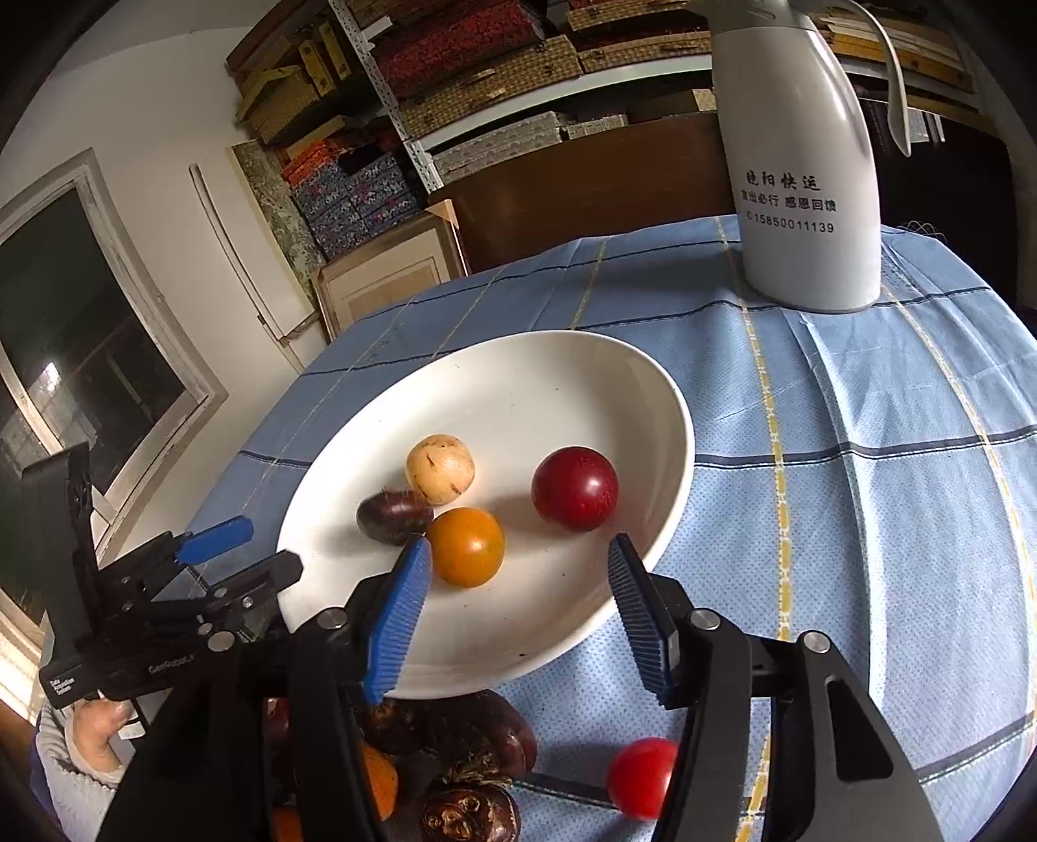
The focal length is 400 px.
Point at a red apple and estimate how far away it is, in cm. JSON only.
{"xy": [574, 489], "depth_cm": 17.1}
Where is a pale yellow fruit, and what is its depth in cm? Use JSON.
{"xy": [441, 469], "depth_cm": 21.7}
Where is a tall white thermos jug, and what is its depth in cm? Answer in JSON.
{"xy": [801, 165], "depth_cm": 17.5}
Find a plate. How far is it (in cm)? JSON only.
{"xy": [524, 396], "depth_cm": 28.4}
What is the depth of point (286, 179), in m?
1.133
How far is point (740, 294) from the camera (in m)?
0.295
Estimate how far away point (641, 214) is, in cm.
91.6
